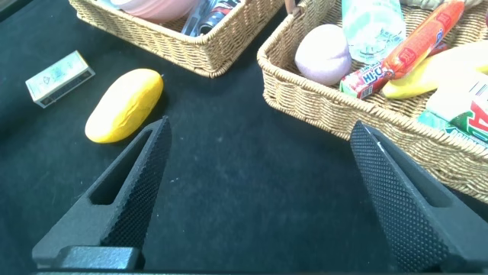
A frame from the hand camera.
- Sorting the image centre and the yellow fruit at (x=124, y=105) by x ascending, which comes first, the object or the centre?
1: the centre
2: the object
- 2
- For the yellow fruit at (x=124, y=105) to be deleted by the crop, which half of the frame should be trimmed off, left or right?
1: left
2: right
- 1
